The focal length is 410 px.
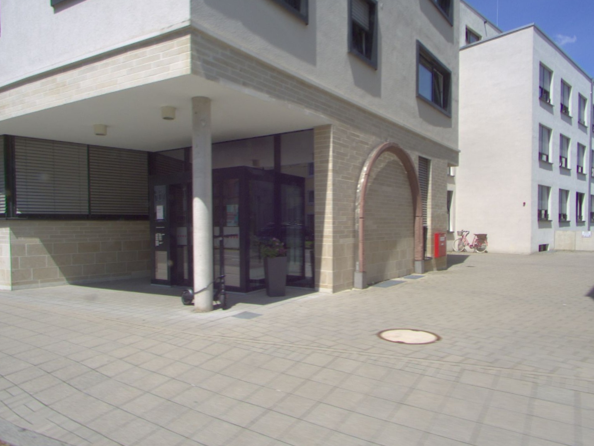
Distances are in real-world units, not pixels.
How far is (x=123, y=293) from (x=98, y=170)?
12.2 ft

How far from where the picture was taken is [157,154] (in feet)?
37.9

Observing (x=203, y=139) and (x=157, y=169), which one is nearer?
(x=203, y=139)

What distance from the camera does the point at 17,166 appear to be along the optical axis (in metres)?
9.22

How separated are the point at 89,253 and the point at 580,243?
23594mm

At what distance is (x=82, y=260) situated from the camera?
10.1 metres

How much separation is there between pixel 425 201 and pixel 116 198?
8.93 metres

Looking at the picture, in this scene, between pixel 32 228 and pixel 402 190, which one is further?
pixel 402 190

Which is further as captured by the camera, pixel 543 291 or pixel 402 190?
pixel 402 190

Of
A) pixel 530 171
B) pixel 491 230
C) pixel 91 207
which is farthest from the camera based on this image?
pixel 491 230

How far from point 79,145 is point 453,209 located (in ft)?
62.6

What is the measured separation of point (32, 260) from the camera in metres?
9.35

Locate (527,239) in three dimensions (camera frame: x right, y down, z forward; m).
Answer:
(11.47, 0.79, 20.34)

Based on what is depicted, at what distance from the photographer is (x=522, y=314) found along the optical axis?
6373mm

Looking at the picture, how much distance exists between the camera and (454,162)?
1445cm

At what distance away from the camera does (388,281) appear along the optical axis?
10003 millimetres

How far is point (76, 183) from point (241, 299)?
18.2ft

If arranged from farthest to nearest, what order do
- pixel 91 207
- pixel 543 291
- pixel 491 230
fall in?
pixel 491 230 > pixel 91 207 > pixel 543 291

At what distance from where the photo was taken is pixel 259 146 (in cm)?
1070

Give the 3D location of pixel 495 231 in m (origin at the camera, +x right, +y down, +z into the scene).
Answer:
(10.42, 0.46, 21.48)

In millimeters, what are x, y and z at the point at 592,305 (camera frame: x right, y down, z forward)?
(5222, 1407, 7161)

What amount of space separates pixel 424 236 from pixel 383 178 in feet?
11.9

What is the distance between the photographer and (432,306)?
6.99 metres
